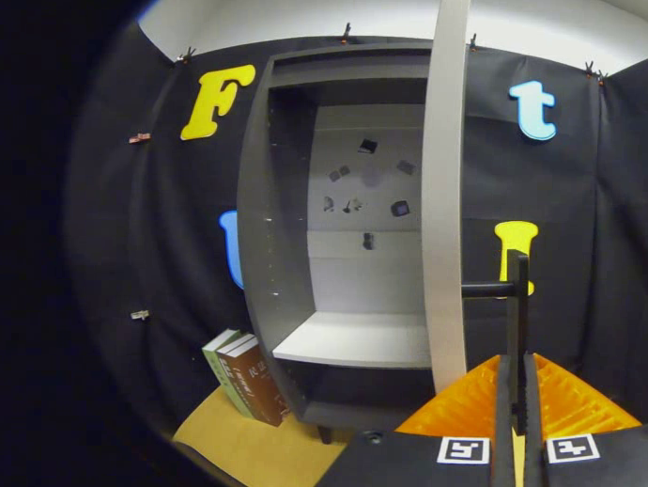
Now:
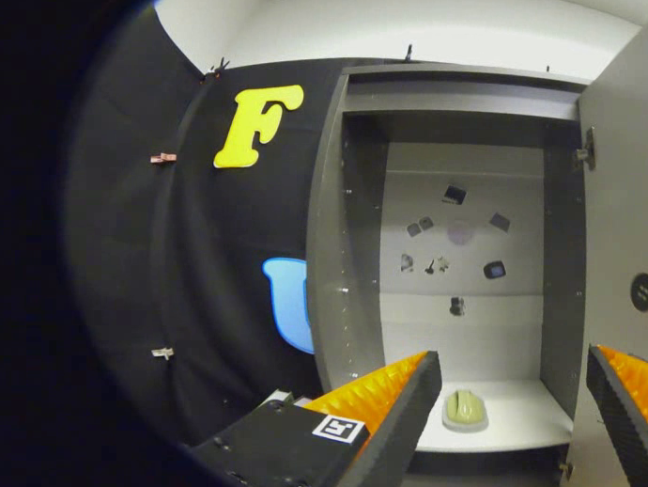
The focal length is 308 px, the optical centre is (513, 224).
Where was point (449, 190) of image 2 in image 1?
[364, 142]
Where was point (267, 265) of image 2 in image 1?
[222, 218]
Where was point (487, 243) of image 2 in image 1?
[394, 185]
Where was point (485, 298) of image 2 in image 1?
[391, 233]
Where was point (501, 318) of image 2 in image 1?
[405, 251]
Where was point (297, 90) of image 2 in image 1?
[250, 69]
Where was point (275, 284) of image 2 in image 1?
[229, 234]
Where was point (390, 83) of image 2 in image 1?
[308, 62]
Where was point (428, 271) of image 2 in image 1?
[345, 210]
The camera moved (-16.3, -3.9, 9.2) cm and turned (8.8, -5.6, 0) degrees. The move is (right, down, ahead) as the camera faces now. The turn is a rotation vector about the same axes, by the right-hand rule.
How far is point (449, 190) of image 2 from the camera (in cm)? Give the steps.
Same point in image 1: (364, 142)
Lens distortion: too large to triangulate
Depth by eye ≈ 63.6 cm
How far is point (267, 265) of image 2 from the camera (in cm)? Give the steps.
Same point in image 1: (222, 218)
Lens distortion: too large to triangulate
Depth by eye ≈ 56.9 cm
